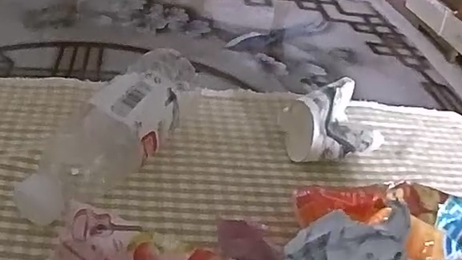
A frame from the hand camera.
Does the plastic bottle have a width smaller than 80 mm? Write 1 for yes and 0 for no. 1
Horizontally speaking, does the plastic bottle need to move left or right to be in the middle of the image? right
